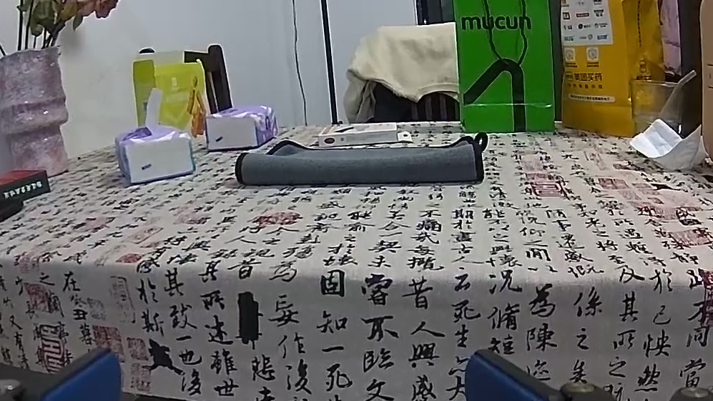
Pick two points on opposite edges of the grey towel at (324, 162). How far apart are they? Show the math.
Actual span: about 28.9 cm
Endpoints: (236, 165), (481, 159)
Span in the image = sqrt((481 - 236)^2 + (165 - 159)^2) = 245 px
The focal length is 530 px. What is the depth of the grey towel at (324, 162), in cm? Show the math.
Distance from the camera = focal length * actual span / span in the image = 530 * 28.9 / 245 = 62.5 cm
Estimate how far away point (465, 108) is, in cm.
90.1
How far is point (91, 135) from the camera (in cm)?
118.0
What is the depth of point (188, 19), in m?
1.554
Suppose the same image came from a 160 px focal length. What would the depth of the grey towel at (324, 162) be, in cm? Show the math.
Distance from the camera = focal length * actual span / span in the image = 160 * 28.9 / 245 = 18.9 cm
